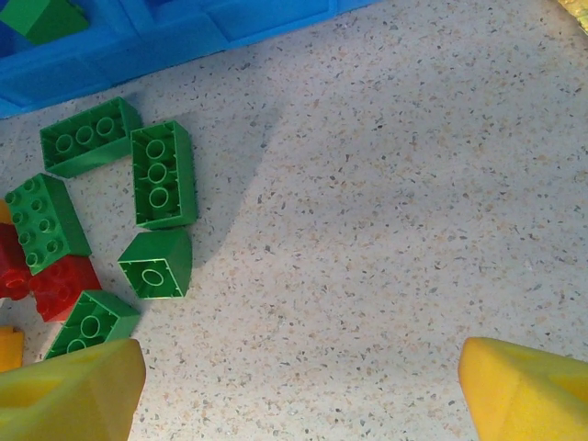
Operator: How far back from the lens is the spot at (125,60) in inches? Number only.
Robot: 8.6
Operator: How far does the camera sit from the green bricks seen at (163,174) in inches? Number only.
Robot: 9.2
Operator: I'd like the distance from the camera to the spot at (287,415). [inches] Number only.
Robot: 8.0
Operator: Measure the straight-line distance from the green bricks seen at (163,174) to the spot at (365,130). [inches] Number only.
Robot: 5.2
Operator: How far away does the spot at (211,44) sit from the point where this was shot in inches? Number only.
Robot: 8.6
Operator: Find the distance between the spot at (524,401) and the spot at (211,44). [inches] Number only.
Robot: 9.0
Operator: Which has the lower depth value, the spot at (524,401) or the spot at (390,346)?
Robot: spot at (524,401)
